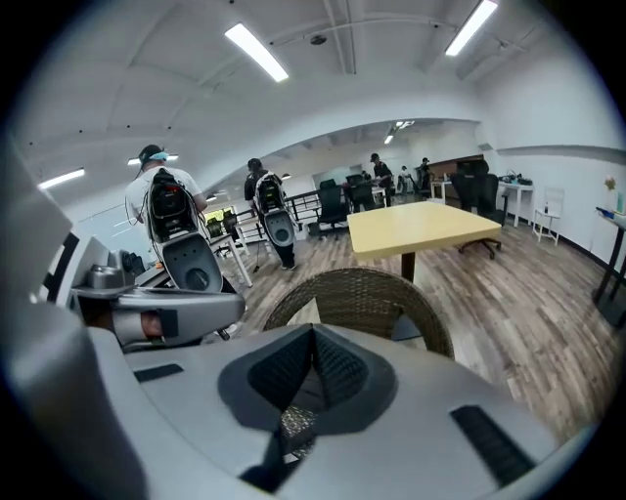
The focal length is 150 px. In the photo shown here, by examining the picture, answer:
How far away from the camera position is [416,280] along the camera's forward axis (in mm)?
1270

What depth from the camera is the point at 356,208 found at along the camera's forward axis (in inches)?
102.25

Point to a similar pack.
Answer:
(171, 211)

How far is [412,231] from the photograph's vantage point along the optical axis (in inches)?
19.91

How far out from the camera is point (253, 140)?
2944 millimetres

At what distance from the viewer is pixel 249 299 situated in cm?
165.3

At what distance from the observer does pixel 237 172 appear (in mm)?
3503

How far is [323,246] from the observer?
2.65 meters

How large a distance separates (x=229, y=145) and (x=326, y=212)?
3172 mm

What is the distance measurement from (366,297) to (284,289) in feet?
4.56

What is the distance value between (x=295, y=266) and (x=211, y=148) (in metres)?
4.21

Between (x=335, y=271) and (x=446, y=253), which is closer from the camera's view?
(x=335, y=271)

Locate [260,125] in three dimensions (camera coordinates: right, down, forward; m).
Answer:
(-1.286, -2.960, 2.748)

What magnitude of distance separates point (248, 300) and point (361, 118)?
3797mm

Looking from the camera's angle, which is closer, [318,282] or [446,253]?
[318,282]

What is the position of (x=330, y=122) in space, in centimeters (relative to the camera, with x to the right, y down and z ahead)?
(31.5, -268.1, 250.4)

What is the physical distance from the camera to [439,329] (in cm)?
25.1

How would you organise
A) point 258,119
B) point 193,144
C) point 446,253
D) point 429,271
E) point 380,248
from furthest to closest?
point 193,144 → point 258,119 → point 446,253 → point 429,271 → point 380,248
